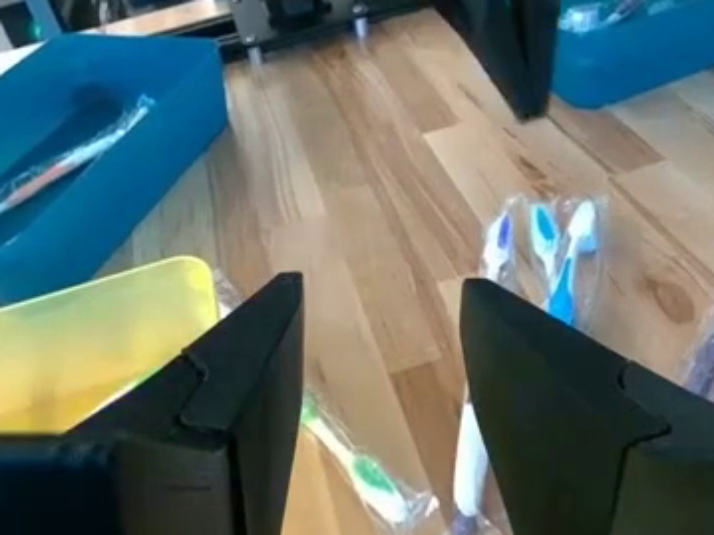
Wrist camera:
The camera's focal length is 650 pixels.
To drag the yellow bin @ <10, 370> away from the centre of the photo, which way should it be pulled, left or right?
Left.
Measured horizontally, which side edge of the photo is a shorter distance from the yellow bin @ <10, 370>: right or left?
Left.
